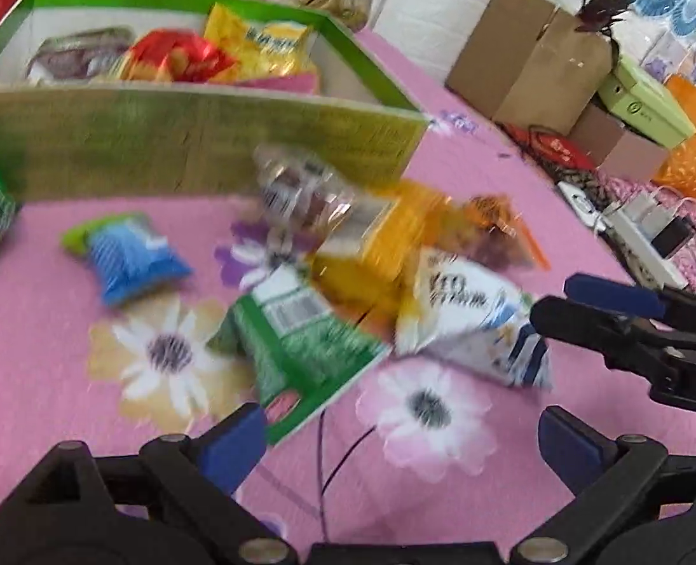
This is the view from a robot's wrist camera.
Check whether the spot at (56, 359) lies at a greater depth than the white cartoon packet @ (469, 311). Answer: no
Farther one, the green packet @ (297, 349) or the green cardboard box @ (189, 145)? Answer: the green cardboard box
Distance of the blue packet @ (135, 260) from the lens? Report lengths in inches. A rough figure will do. Answer: approx. 7 inches
Could you work out the distance between the red packet @ (170, 53) and the blue packet @ (135, 260)? Report lengths in inches. A rough figure will do. Answer: approx. 5 inches
I'd like the distance from the camera to the red packet @ (170, 53). Report lengths in inches. A rough figure will do. Answer: approx. 9 inches
How far does the camera sit from the spot at (597, 375)? Report lengths in inches. A rough figure will do. Answer: approx. 11 inches
How far from the camera would you say the spot at (548, 166) is? Report lengths in inches. A rough figure will do. Answer: approx. 29 inches
Tell me the distance from the viewpoint to the spot at (159, 21). Report lengths in inches. A rough figure will do. Answer: approx. 13 inches
